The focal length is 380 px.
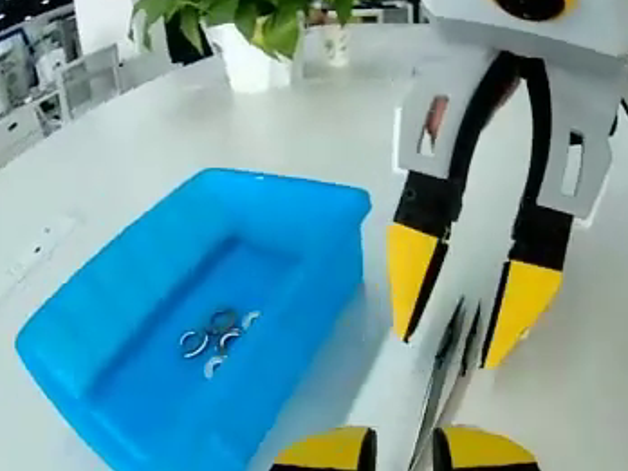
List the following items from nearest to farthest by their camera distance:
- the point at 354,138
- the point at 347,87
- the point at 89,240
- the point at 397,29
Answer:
the point at 89,240, the point at 354,138, the point at 347,87, the point at 397,29

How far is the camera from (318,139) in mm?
395

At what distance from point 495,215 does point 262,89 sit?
492 millimetres

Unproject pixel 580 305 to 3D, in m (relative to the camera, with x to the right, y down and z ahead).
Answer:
(0.145, 0.038, 0.170)

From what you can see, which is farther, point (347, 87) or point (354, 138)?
point (347, 87)

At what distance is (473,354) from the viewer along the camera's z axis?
16.2 cm

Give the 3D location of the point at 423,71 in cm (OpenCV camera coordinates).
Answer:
(4.2, -6.8, 14.2)

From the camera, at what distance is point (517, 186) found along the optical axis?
277 millimetres

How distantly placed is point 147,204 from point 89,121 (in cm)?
59.7

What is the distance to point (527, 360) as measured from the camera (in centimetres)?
15.2

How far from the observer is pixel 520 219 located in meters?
0.125

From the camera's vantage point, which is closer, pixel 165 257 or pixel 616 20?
pixel 616 20

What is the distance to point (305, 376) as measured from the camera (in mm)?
169

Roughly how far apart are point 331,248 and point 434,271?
4.7cm

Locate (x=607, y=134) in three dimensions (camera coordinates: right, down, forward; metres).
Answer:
(0.107, -0.041, 0.108)

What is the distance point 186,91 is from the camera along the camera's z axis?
0.740 m

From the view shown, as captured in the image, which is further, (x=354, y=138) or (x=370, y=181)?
(x=354, y=138)

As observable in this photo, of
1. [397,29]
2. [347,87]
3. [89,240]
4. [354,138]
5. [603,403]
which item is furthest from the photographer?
[397,29]

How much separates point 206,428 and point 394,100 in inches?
18.71

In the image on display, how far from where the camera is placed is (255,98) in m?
0.585

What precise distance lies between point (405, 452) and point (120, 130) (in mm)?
656

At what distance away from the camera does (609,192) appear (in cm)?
25.6

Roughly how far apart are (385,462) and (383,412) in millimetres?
24
